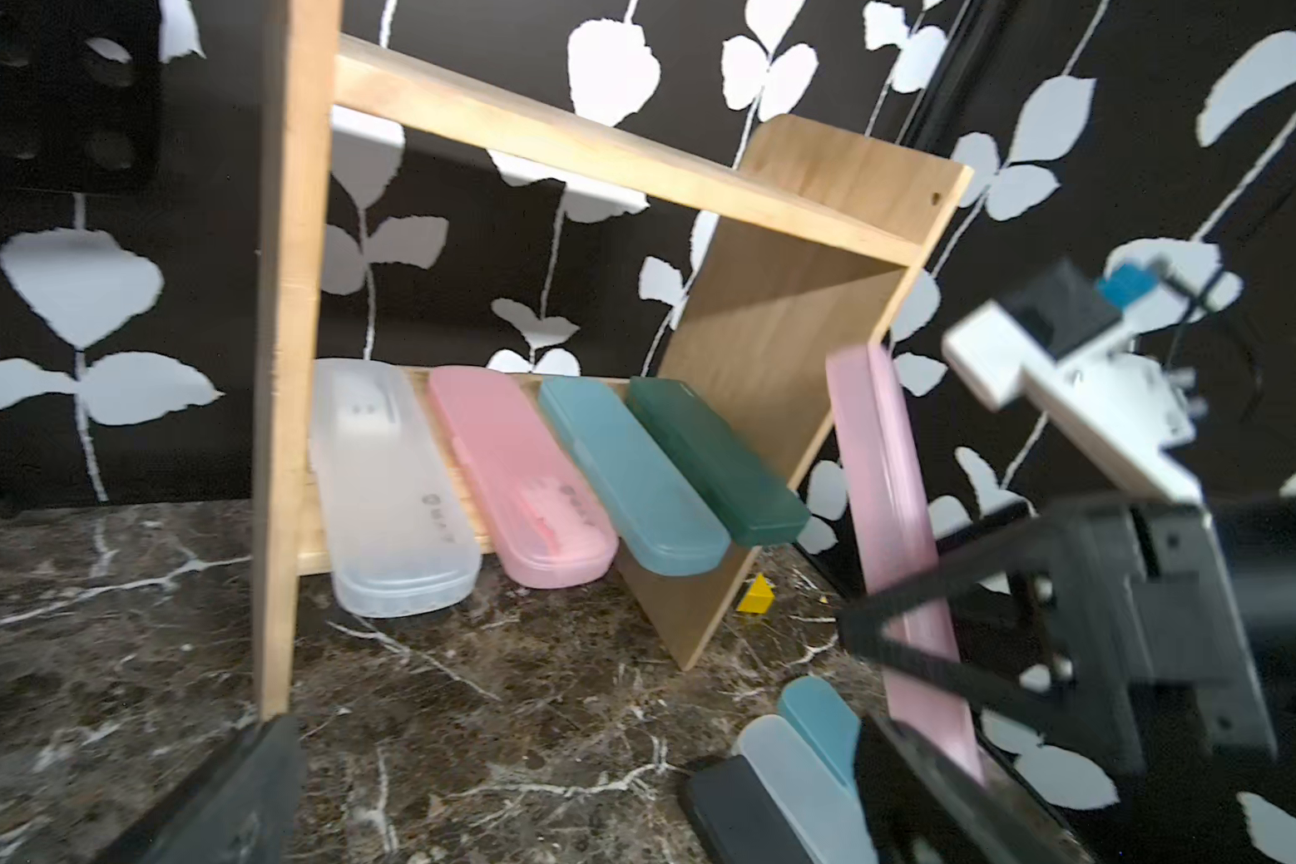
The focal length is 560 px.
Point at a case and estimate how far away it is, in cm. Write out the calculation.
Location: (403, 541)
Edges: (319, 495), (447, 472)
Apparent size = sqrt((447 - 319)**2 + (495 - 472)**2) = 130 px
Actual size ~ 7.1 cm
Depth = focal length * actual size / apparent size = 560 * 7.1 / 130 = 30.6 cm
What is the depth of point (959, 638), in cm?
18.9
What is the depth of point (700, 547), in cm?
36.8
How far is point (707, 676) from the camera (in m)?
0.59
